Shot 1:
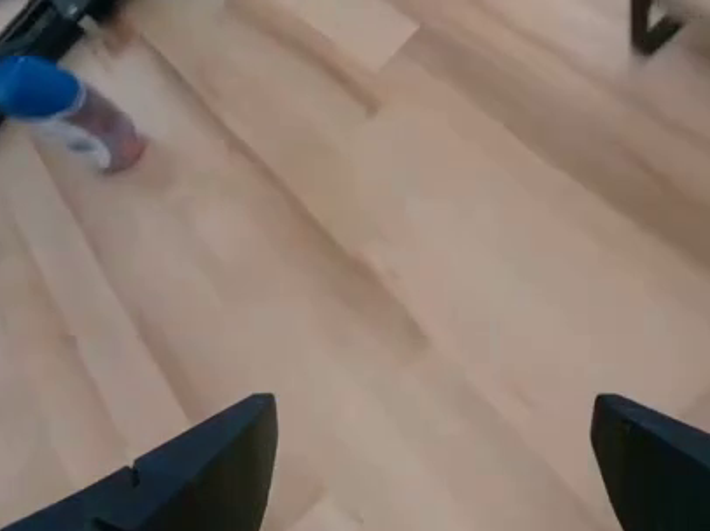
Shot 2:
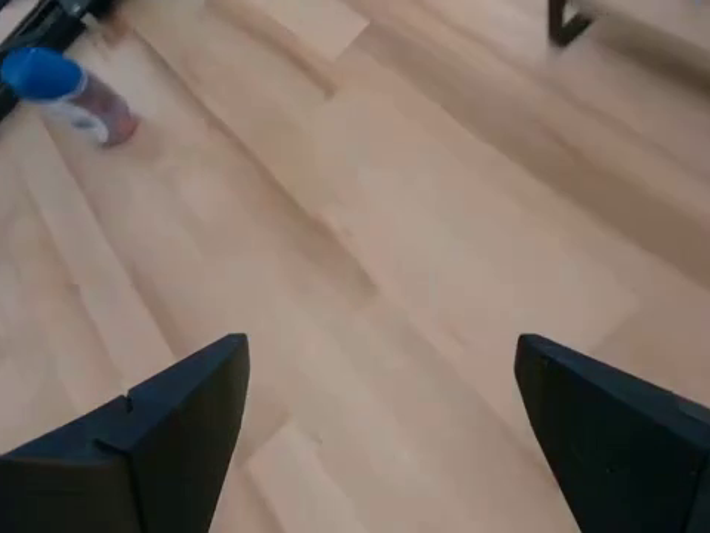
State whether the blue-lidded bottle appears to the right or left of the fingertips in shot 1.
Left.
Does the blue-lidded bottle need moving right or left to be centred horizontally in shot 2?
Right.
